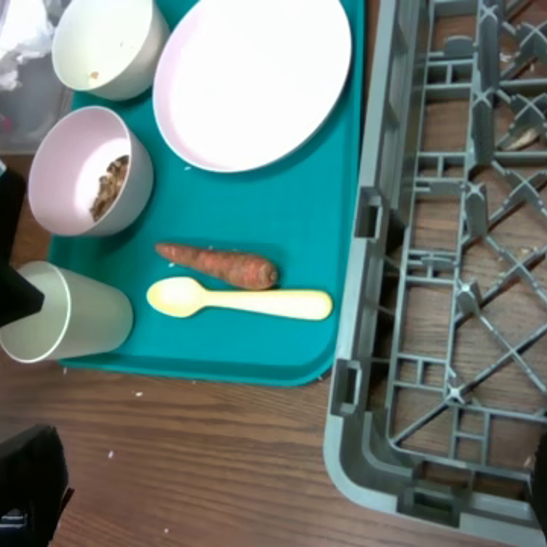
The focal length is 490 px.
After spinning the image half a turn, is the white cup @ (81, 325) on the left-hand side?
No.
Would turning the camera to the right make the white cup drift toward the edge of the frame?
Yes.
